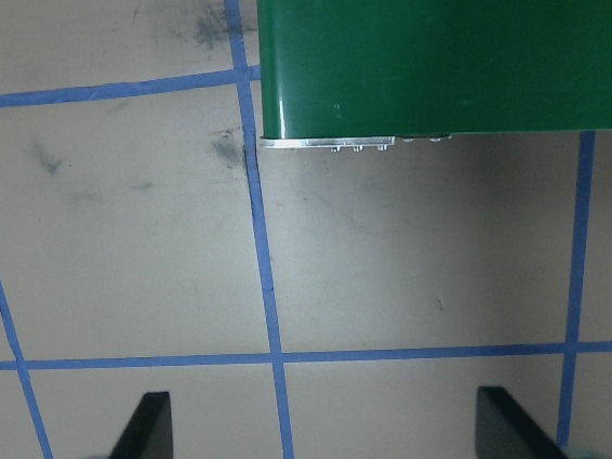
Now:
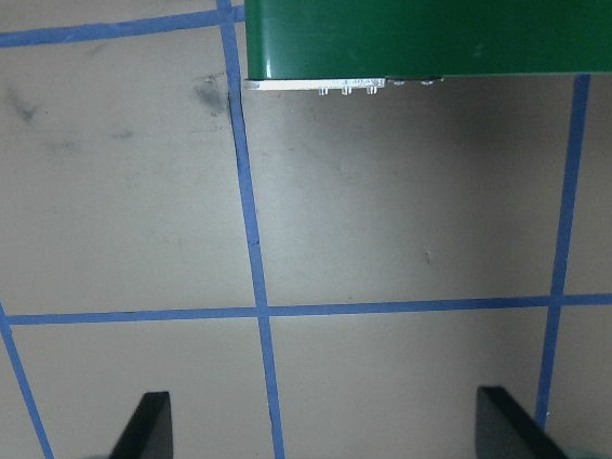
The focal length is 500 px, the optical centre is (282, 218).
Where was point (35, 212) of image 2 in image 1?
[56, 260]
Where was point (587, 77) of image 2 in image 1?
[592, 132]
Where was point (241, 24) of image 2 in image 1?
[256, 82]
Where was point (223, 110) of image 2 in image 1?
[238, 163]
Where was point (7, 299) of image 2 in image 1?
[26, 344]
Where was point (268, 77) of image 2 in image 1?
[282, 136]
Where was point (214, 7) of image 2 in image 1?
[231, 66]
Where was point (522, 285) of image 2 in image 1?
[536, 332]
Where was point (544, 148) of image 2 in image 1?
[553, 198]
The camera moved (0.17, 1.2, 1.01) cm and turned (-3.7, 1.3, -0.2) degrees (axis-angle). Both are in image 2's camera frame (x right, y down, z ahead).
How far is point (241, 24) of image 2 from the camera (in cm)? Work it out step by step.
In image 1: (256, 82)
Lens distortion: small
Without the rotation = (256, 82) rotated by (3.7, -1.3, 0.2) degrees = (245, 46)
Shift in y = 46 - 24 = 22 px
Pixels from centre = 46 - 218 = -172 px
Depth = (focal length · move down - pixels from centre · move ahead) / shift = (500 · 1.2 - (-172) · 1.01) / 22 = (600 - (-173.72)) / 22 = 773.72 / 22 = 35.2 cm
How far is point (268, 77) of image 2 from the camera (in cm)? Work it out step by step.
In image 1: (282, 136)
Lens distortion: small
Without the rotation = (282, 136) rotated by (3.7, -1.3, 0.2) degrees = (271, 102)
Shift in y = 102 - 77 = 25 px
Pixels from centre = 102 - 218 = -116 px
Depth = (focal length · move down - pixels from centre · move ahead) / shift = (500 · 1.2 - (-116) · 1.01) / 25 = (600 - (-117.16)) / 25 = 717.16 / 25 = 28.7 cm
